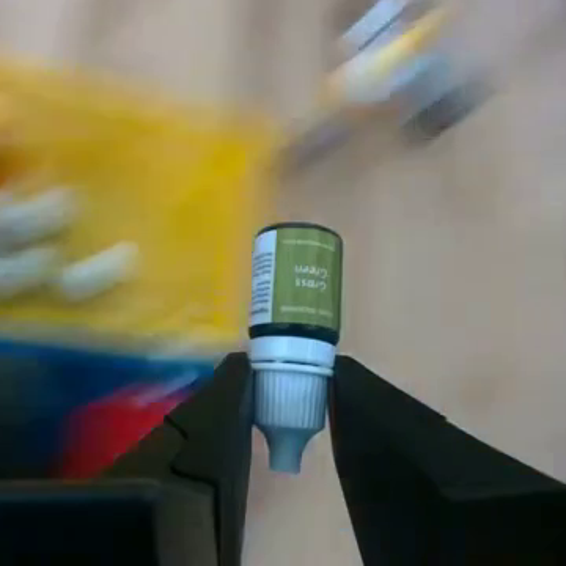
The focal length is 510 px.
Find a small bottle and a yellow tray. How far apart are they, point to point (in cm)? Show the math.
Small bottle: at (296, 246), depth ≈ 10.2 cm
Yellow tray: at (161, 159), depth ≈ 27.2 cm
Offset in the image plane ≈ 8.1 cm
Depth offset = 27.2 - 10.2 = 17.0 cm
Straight-line distance = sqrt(offset in the image plane^2 + depth offset^2) = sqrt(8.1^2 + 17.0^2) = 18.8 cm
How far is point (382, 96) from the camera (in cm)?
37.2
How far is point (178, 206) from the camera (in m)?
0.295
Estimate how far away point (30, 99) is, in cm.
23.3
